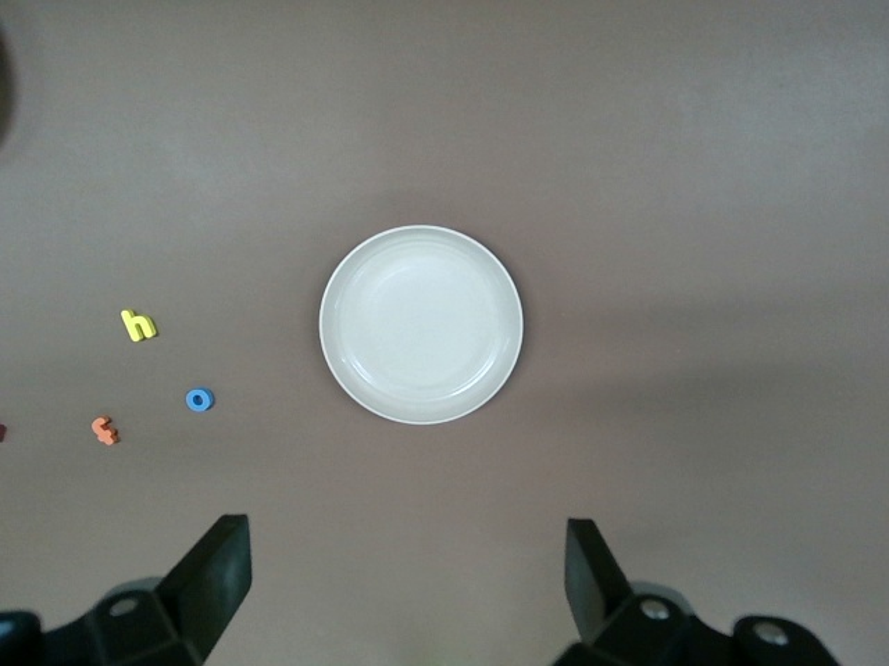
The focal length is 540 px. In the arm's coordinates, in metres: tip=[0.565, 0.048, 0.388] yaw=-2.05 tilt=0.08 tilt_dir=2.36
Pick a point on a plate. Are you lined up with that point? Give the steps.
Plate: at (421, 308)
Where the gripper would land: (441, 323)
Error right in the image ~ -0.020 m
Error up in the image ~ 0.014 m
Image right, in the arm's axes = (cos(yaw), sin(yaw)) = (cos(-2.05), sin(-2.05)) = (-0.461, -0.887)
Image up, in the arm's axes = (-sin(yaw), cos(yaw)) = (0.887, -0.461)
Move = error right * image right + error up * image up = -0.020 * (-0.461, -0.887) + 0.014 * (0.887, -0.461) = (0.022, 0.011) m
Target = tip + move = (0.565, 0.048) + (0.022, 0.011) = (0.587, 0.059) m
Length of the move = sqrt(0.022**2 + 0.011**2) = 0.025 m
Lined up (within 0.02 m)? 0.025 >= 0.02, so no
